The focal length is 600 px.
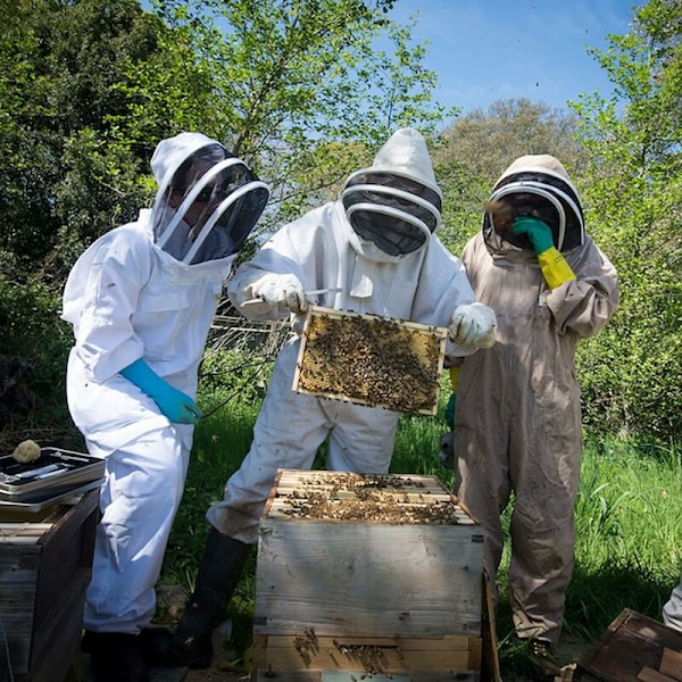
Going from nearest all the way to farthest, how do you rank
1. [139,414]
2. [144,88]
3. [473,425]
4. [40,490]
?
[40,490] → [139,414] → [473,425] → [144,88]

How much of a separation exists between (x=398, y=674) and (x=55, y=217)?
45.0 feet

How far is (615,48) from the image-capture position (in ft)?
26.3

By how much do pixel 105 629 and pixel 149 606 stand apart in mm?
191

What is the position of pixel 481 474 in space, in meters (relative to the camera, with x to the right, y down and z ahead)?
(0.75, 0.71, 3.20)

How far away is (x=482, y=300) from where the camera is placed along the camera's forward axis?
3262mm

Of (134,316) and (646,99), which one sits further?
(646,99)

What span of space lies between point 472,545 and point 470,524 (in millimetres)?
67

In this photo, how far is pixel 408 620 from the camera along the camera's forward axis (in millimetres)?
2035

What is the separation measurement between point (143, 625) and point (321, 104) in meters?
5.55

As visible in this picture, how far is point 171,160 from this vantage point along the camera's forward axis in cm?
277

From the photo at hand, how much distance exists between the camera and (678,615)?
2412 mm

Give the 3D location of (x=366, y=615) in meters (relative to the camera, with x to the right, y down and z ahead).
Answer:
(0.09, 0.92, 2.03)

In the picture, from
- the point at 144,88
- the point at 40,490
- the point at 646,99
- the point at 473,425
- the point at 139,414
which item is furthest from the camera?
the point at 646,99

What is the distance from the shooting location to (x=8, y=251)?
41.9ft

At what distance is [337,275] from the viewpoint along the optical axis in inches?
118

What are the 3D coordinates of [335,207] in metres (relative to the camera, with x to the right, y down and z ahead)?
(-0.03, -0.67, 3.04)

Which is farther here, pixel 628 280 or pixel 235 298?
pixel 628 280

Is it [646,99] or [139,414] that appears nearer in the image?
[139,414]

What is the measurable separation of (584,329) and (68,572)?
2522 millimetres

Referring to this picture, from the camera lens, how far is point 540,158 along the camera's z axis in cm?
316

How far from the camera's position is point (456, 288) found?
304cm

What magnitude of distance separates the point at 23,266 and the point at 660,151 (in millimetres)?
12508
